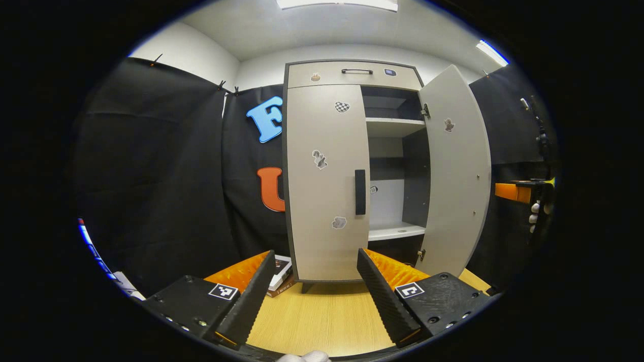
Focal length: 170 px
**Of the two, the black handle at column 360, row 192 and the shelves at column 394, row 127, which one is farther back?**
shelves

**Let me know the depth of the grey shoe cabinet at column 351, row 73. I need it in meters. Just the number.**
0.454

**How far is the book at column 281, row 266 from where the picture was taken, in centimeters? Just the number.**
66.1

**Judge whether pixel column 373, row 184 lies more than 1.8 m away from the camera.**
no

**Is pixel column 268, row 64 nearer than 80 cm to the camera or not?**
no

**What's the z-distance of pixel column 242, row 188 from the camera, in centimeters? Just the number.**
91.7

